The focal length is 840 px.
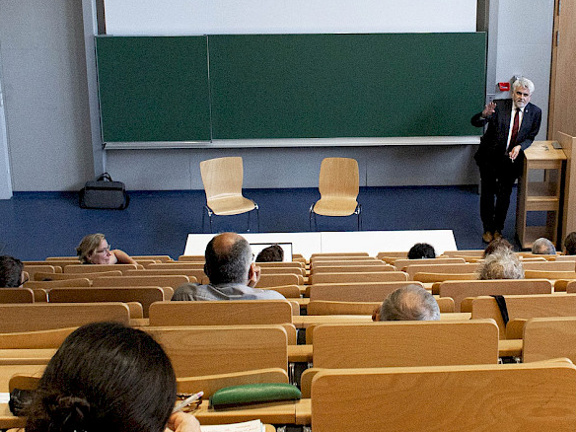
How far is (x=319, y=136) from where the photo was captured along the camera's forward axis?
10251mm

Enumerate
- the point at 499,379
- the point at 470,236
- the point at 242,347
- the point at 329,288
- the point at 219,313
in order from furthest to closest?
the point at 470,236 → the point at 329,288 → the point at 219,313 → the point at 242,347 → the point at 499,379

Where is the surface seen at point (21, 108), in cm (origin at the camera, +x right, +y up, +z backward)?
(-325, 131, -1048)

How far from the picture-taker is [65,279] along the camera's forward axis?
571 cm

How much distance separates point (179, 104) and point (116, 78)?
0.78m

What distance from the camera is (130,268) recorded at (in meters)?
6.25

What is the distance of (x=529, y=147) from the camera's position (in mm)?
8729

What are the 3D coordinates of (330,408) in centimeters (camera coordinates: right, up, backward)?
(11, -47, -208)

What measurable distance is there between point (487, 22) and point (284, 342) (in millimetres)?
7924

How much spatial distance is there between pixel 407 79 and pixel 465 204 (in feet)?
5.42

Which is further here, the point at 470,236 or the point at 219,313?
the point at 470,236

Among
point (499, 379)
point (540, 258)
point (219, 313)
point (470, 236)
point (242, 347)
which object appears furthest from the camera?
point (470, 236)

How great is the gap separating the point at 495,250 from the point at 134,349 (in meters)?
3.85

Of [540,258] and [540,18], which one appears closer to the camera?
[540,258]

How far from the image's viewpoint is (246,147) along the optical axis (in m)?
10.3

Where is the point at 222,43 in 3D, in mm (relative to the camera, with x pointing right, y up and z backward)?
(-768, 2025, -9966)

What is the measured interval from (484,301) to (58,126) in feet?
26.1

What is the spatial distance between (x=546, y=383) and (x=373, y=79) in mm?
8289

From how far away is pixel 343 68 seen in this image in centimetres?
1004

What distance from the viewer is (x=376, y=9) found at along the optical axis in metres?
9.93

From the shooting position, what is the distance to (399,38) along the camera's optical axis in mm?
9930

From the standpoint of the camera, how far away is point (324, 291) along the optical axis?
4.66m

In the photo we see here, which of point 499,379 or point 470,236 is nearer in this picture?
point 499,379
